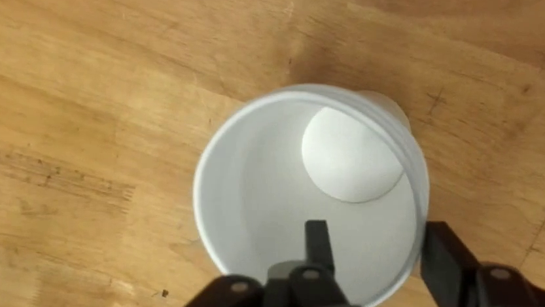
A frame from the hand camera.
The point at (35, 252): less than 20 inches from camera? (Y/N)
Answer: Y
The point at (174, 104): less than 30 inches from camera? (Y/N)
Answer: Y
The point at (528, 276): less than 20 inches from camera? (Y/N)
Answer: Y
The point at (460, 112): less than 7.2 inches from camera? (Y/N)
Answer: N
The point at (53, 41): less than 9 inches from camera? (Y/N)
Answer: N
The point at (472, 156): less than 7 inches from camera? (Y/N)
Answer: N
